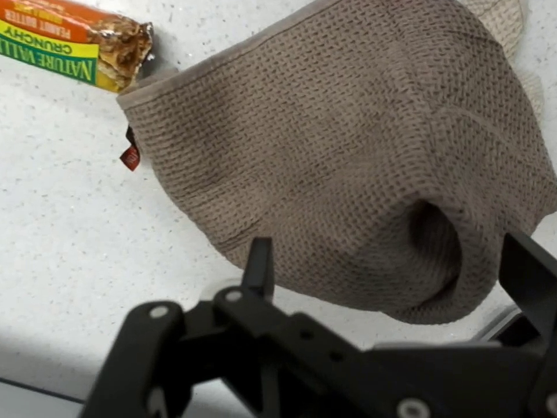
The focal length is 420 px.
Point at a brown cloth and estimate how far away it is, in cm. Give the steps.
Location: (341, 141)
Opposite edges: (212, 242), (524, 95)
Size in pixels = √((524 - 212)² + (242 - 95)²) = 345 px
Physical size ≈ 20.0 cm
Depth = focal length · physical size / size in pixels = 420 · 20.0 / 345 = 24.3 cm
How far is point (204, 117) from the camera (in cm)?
25.3
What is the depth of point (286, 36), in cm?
25.6
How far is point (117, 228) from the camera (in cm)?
34.1
